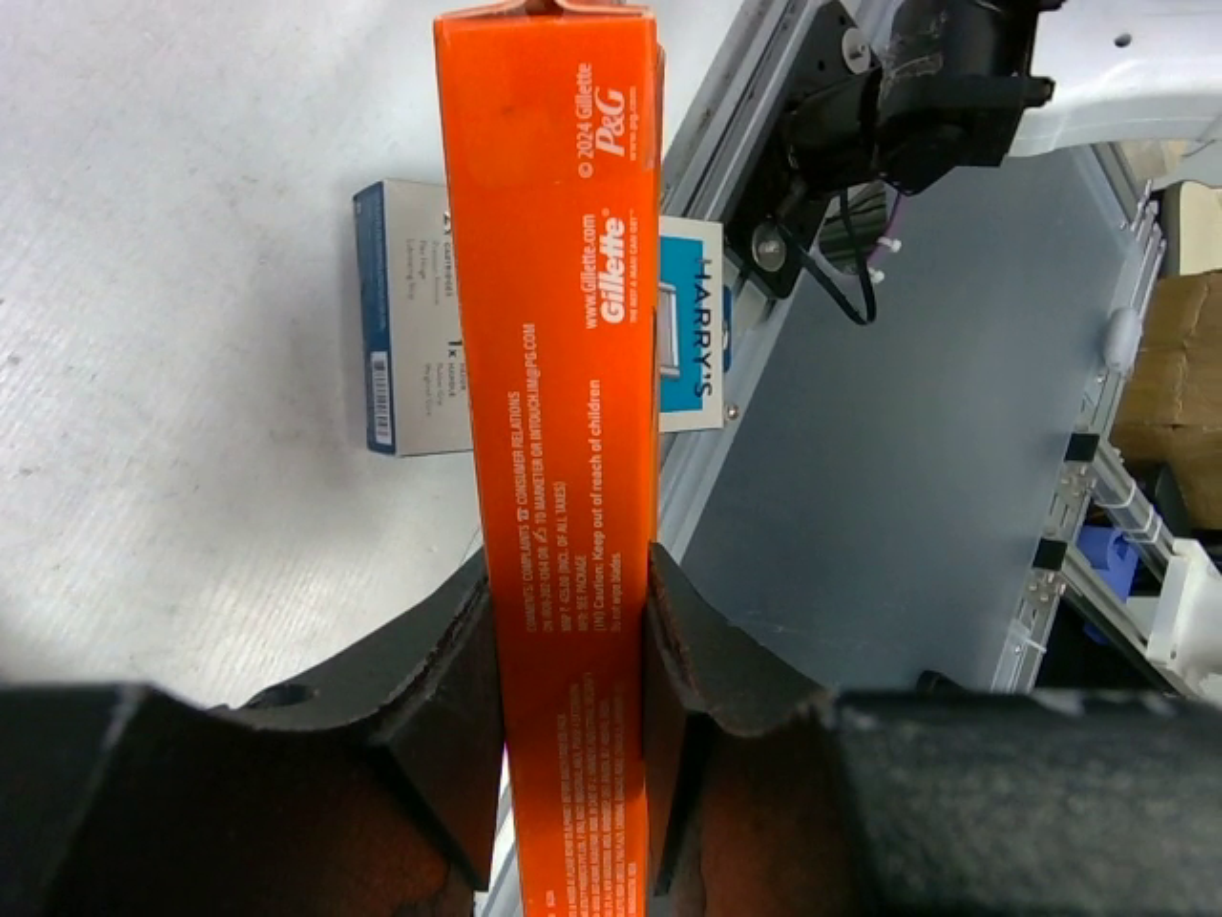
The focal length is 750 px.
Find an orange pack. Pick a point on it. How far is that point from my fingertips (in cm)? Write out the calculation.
Where the fingertips would meet: pixel (581, 553), depth ≈ 14.9 cm
Orange pack: pixel (548, 85), depth ≈ 8.3 cm
Forward = object depth - fingertip depth = 8.3 - 14.9 = -6.6 cm
Right of the fingertips ≈ -0.1 cm
Down from the fingertips ≈ -5.9 cm
Straight-line distance = √(forward² + right² + down²) = √((-6.6)² + (-0.1)² + (-5.9)²) = 8.9 cm
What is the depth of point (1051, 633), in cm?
81.4
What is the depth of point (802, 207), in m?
0.47
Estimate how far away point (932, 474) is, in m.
0.61
